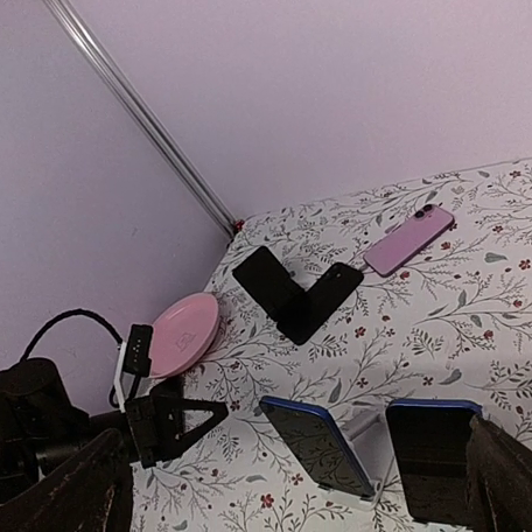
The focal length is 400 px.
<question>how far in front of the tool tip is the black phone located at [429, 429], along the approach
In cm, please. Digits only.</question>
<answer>10.9</answer>
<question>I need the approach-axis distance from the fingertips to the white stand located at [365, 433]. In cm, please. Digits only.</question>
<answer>21.5</answer>
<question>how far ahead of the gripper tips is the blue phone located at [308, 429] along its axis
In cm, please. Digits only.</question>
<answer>15.1</answer>
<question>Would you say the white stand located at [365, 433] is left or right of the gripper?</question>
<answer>right</answer>
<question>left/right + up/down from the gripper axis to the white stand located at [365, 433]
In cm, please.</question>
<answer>right 8.0, down 26.7</answer>
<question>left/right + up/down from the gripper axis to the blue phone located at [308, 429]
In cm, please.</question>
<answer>right 1.2, down 17.7</answer>
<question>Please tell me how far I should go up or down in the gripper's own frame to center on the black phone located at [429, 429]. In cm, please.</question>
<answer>down 13.4</answer>
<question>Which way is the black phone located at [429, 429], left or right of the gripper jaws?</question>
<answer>right</answer>
